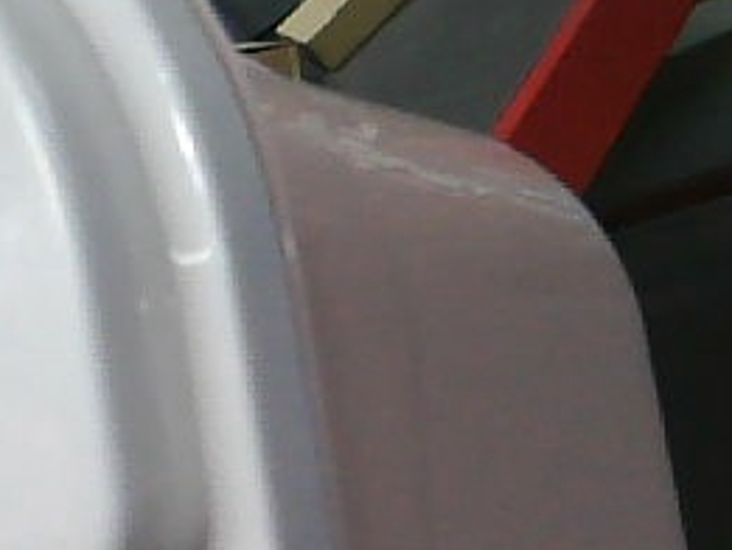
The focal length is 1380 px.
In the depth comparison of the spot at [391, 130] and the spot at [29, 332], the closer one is the spot at [29, 332].
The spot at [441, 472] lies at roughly 12.8 centimetres from the camera.
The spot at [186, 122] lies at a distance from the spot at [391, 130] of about 4.5 centimetres.
